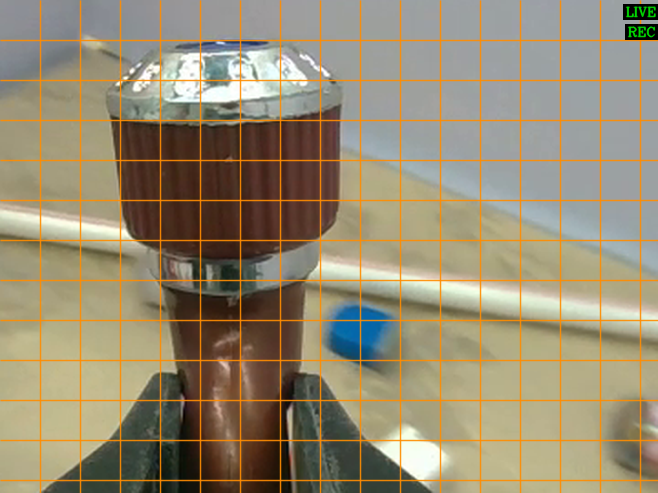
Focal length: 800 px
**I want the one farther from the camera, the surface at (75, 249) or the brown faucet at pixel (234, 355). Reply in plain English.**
It's the surface at (75, 249).

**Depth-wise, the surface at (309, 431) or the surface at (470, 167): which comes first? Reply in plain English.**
It's the surface at (309, 431).

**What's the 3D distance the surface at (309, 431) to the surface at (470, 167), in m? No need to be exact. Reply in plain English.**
They're about 0.71 metres apart.

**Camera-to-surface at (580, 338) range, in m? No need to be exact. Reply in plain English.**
It's about 0.64 metres away.

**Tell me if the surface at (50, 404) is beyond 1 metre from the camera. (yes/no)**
No.

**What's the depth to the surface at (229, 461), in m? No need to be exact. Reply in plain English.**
The surface at (229, 461) sits about 0.10 metres away.

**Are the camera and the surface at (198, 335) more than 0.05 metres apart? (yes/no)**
Yes.

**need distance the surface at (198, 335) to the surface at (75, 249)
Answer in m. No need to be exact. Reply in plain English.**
It comes to 0.56 metres.

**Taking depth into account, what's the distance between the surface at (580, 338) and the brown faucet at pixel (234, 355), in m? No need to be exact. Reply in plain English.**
About 0.56 metres apart.

